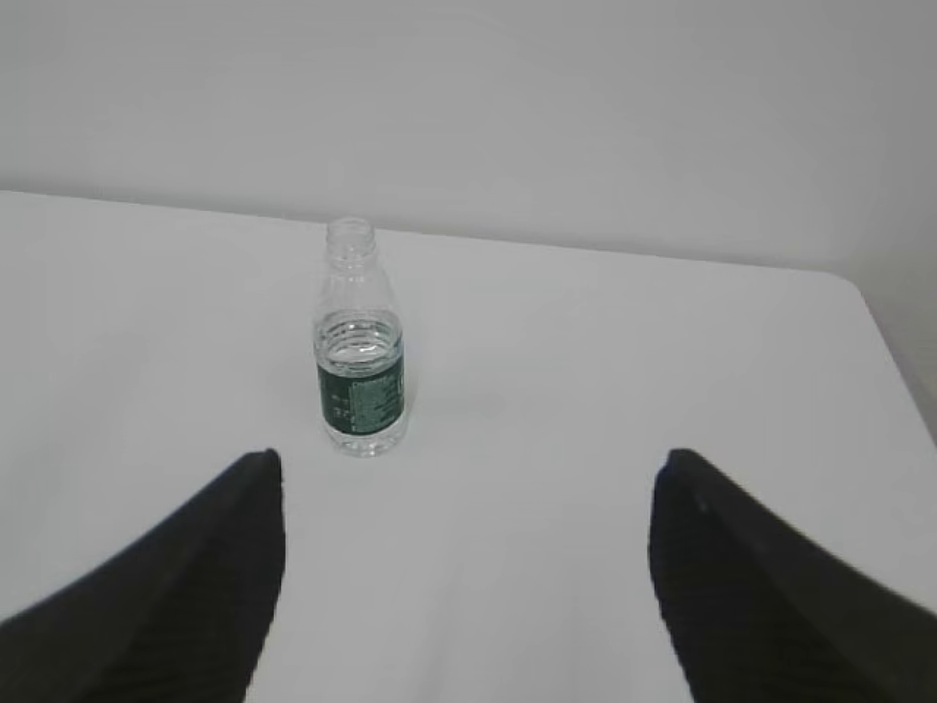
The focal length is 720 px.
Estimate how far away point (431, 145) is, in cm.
72.3
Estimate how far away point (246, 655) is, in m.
0.10
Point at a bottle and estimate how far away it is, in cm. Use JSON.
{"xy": [360, 339], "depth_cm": 46.2}
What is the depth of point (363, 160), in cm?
74.4
